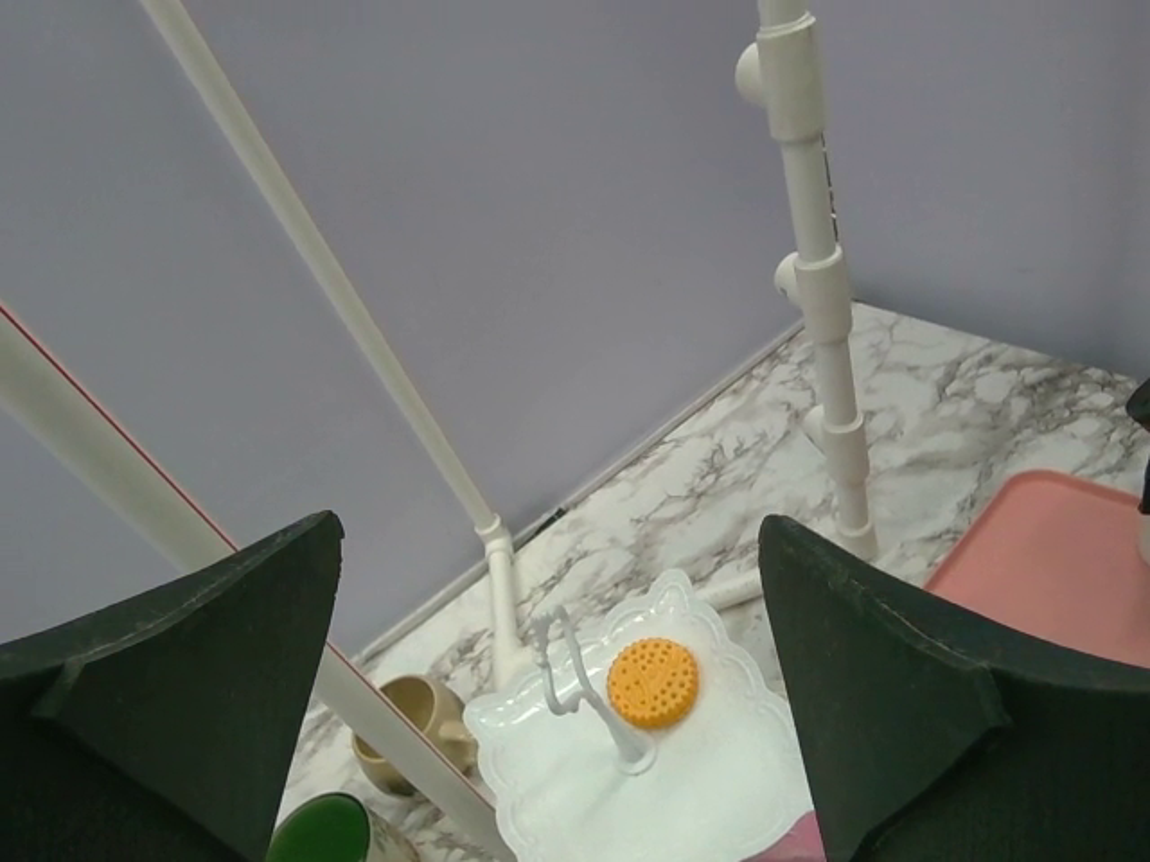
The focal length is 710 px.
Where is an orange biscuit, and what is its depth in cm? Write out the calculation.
Location: (653, 677)
Edges: (608, 683), (698, 683)
Apparent size = 698 - 608 = 90 px
Real size ≈ 4.7 cm
Depth = focal length * real size / apparent size = 710 * 4.7 / 90 = 37.1 cm
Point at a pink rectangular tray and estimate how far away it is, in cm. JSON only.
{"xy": [1048, 564], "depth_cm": 60.2}
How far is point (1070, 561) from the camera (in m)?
0.599
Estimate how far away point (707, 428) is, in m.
0.905
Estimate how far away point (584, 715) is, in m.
0.367
